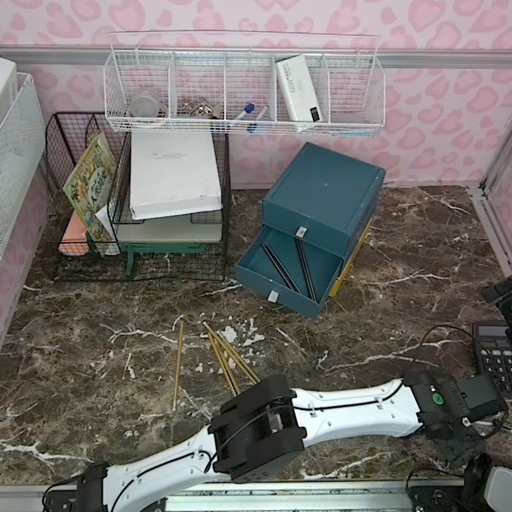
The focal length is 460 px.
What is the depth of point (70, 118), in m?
1.06
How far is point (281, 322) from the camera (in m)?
0.98
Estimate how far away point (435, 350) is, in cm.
93.6
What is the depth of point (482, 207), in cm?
121.0
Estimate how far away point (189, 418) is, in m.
0.85
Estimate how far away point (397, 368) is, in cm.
90.6
